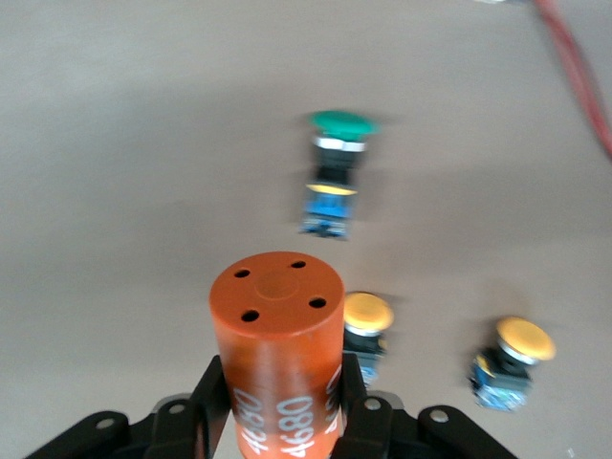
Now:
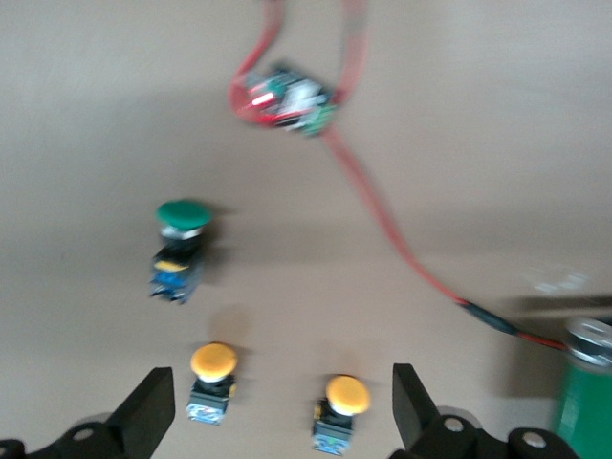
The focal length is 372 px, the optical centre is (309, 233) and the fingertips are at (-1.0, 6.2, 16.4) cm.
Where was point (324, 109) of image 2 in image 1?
out of view
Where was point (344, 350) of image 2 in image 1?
[514, 287]
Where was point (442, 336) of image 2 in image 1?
out of view
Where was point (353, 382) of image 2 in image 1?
[526, 323]
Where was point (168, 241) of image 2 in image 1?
[326, 157]
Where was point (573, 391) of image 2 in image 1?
out of view
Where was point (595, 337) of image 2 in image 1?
out of view
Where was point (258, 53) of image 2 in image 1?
out of view
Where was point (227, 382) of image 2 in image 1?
[378, 337]
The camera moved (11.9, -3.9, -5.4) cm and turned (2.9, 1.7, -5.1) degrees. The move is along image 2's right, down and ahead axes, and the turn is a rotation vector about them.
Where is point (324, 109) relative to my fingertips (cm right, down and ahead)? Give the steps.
Match in image 1: out of view, so can't triangulate
Depth by eye ≈ 25.7 cm
Right of the camera = (x - centre x) × depth / focal length = (324 - 309) × 25.7 / 372 = 1.0 cm
Down from the camera = (y - centre y) × depth / focal length = (109 - 233) × 25.7 / 372 = -8.6 cm
Offset = (right, down, depth) - fingertips = (1.0, -8.6, 25.7) - (-1.0, 6.2, 16.4) = (2.0, -14.8, 9.3) cm
Would the fingertips close on that exact spot? no
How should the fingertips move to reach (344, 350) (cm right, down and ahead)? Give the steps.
Match in image 1: (514, 287)
Lens distortion: small
With the camera's turn undone = (514, 287) rotated by (-2.9, -1.7, 5.1) degrees = (495, 323)
Parallax in x = 495 - 344 = 151 px
Pixels from centre = 495 - 309 = 186 px
Depth = (focal length × move right - pixels from centre × move ahead) / parallax = (372 × 11.9 - 186 × (-5.4)) / 151 = (4426.8 - (-1004.4)) / 151 = 5431.2 / 151 = 36.0 cm
Right of the camera = (x - centre x) × depth / focal length = (344 - 309) × 36.0 / 372 = 3.4 cm
Down from the camera = (y - centre y) × depth / focal length = (350 - 233) × 36.0 / 372 = 11.3 cm
Offset = (right, down, depth) - fingertips = (3.4, 11.3, 36.0) - (-1.0, 6.2, 16.4) = (4.4, 5.1, 19.6) cm
Would the fingertips close on that exact spot? no
